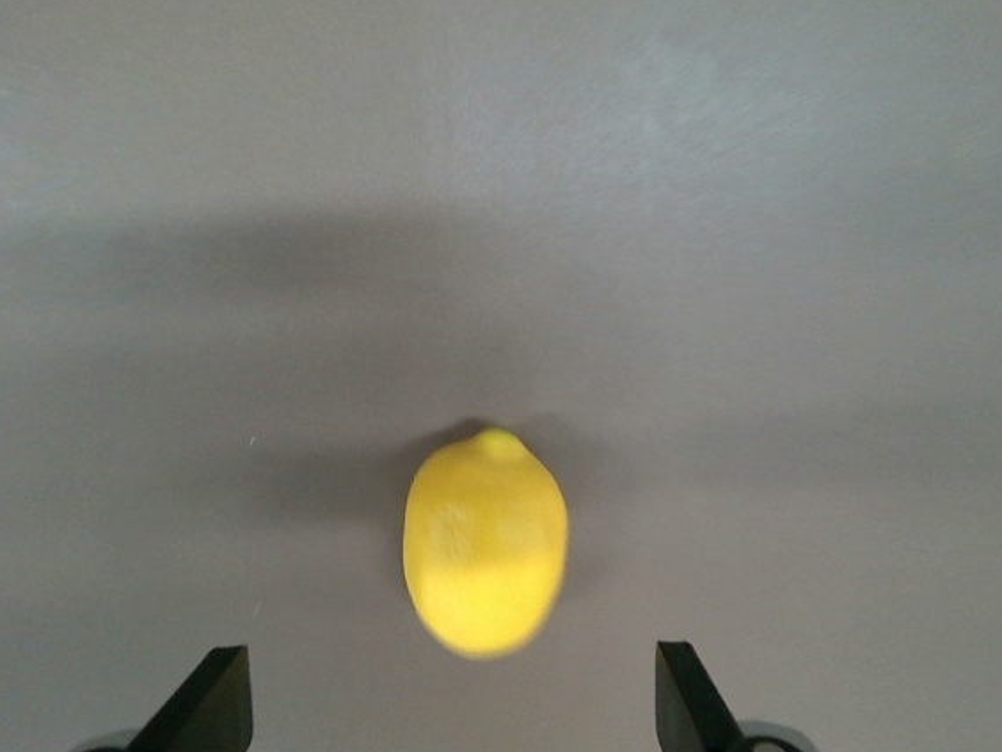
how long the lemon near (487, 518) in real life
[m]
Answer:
0.086 meters
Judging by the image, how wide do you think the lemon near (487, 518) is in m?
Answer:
0.060 meters
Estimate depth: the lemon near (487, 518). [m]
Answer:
0.242 meters
